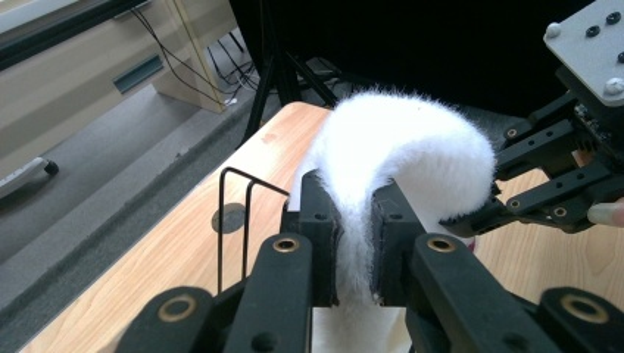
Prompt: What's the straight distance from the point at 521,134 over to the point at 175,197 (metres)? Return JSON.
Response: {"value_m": 1.29}

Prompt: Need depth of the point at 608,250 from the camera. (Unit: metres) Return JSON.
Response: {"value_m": 0.32}

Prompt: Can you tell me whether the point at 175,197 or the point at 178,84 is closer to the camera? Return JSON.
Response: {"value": "point at 175,197"}

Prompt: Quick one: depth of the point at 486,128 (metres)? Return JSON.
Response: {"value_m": 1.25}

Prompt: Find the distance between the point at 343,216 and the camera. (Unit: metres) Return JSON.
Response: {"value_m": 0.09}

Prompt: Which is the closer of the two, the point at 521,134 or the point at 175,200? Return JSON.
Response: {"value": "point at 521,134"}

